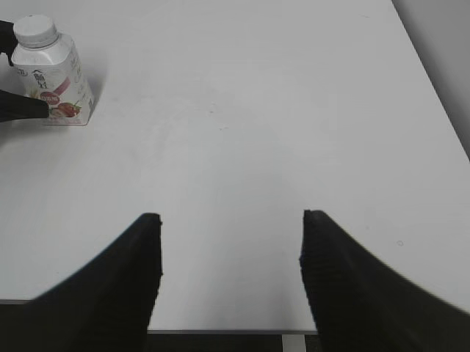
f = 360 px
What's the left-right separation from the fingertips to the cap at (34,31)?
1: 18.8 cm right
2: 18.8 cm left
2: 18.8 cm left
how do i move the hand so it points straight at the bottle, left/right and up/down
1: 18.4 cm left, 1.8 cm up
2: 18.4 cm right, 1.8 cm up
1: 18.4 cm left, 1.8 cm up
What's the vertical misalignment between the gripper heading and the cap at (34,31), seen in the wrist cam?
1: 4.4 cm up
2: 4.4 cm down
1: 4.4 cm up
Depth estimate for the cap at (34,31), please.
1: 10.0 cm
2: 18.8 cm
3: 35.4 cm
3: 35.4 cm
